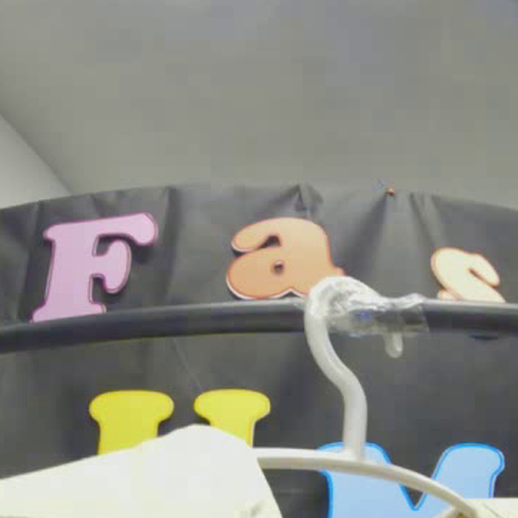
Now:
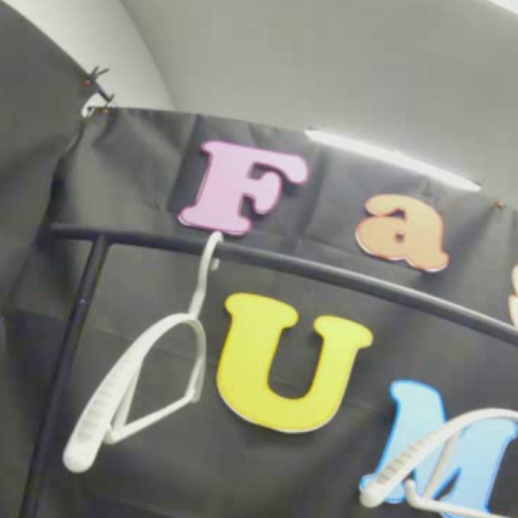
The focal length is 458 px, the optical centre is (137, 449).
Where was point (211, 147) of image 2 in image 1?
[53, 232]
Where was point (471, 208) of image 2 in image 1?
[358, 206]
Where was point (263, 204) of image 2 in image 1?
[114, 280]
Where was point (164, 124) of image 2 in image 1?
[9, 221]
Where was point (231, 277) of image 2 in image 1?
[88, 377]
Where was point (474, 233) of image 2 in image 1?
[368, 233]
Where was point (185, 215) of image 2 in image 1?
[42, 316]
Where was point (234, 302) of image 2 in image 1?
[98, 405]
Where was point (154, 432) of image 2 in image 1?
out of view
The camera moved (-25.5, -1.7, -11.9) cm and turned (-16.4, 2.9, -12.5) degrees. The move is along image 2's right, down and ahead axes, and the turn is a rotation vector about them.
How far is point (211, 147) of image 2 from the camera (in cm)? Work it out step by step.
Match in image 1: (53, 232)
Lens distortion: too large to triangulate
Estimated depth ≈ 87.4 cm
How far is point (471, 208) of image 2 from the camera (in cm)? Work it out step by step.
Match in image 1: (358, 206)
Lens distortion: too large to triangulate
Estimated depth ≈ 79.0 cm
